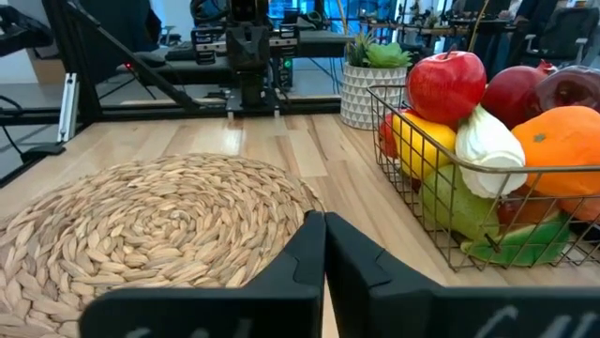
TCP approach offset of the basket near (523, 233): 0.147 metres.
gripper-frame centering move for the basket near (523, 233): Right by 0.200 metres, down by 0.099 metres.
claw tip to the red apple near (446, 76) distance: 0.289 metres.
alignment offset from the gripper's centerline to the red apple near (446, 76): Right by 0.149 metres, up by 0.036 metres.
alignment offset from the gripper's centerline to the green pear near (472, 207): Right by 0.154 metres, down by 0.078 metres.
